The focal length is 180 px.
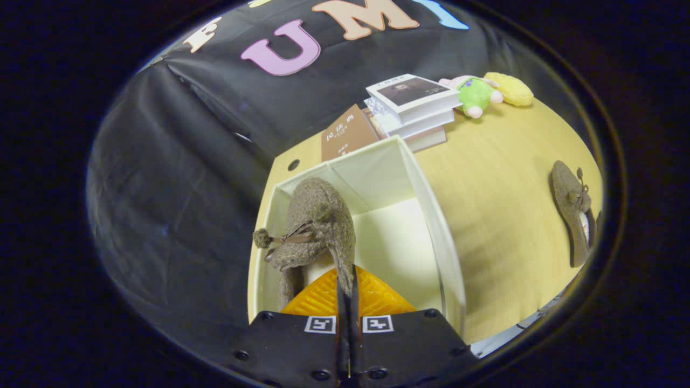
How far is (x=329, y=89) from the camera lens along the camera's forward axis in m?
0.60

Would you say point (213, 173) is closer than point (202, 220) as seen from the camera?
No

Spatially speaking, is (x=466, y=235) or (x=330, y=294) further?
(x=466, y=235)

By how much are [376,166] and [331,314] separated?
198 millimetres

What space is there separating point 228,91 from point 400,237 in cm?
94.4

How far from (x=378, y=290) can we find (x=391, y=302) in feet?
0.05

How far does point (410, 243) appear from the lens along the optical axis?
25.9 cm

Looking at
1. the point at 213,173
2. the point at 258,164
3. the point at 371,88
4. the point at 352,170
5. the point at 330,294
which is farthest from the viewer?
the point at 258,164

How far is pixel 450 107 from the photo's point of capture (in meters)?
0.29

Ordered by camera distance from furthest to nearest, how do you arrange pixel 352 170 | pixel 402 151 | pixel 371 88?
1. pixel 371 88
2. pixel 352 170
3. pixel 402 151

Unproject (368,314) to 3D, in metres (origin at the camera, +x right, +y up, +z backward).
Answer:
(0.011, -0.073, -0.078)

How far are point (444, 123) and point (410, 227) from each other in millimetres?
276

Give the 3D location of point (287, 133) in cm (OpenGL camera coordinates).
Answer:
(-30.0, 37.4, -77.1)

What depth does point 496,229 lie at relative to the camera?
213mm

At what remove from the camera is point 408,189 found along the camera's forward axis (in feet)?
0.89

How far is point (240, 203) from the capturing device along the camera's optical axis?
663 mm

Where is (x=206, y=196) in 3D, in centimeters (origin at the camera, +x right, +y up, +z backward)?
(-55.5, 1.7, -52.6)

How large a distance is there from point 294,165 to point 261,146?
371mm

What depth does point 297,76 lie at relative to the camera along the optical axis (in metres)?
0.53

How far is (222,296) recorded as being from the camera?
1.470 feet

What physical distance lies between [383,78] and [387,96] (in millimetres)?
348

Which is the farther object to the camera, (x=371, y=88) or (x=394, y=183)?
(x=371, y=88)

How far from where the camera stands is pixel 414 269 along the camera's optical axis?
0.771ft
